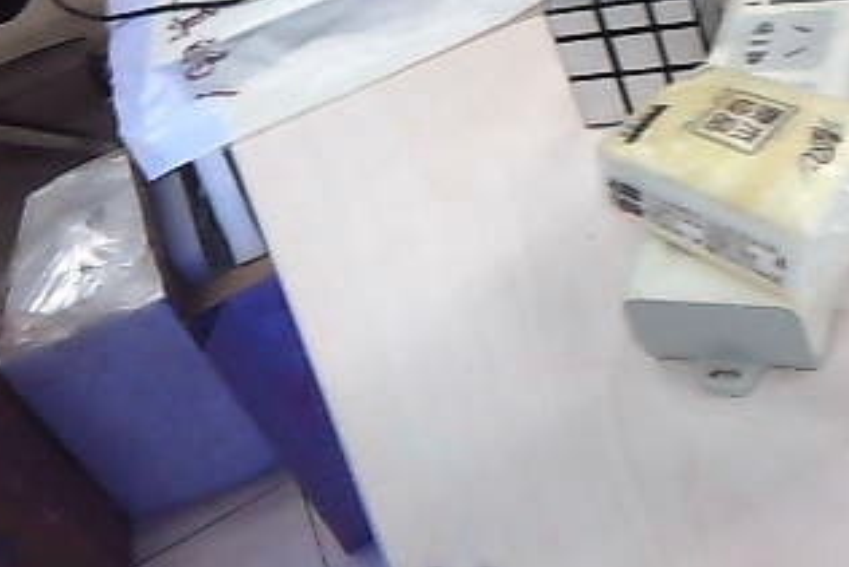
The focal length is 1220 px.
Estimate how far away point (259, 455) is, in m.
1.46
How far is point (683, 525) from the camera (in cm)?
33.6
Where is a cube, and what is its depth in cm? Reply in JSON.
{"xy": [632, 6], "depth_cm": 44.3}
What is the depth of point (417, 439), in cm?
38.7
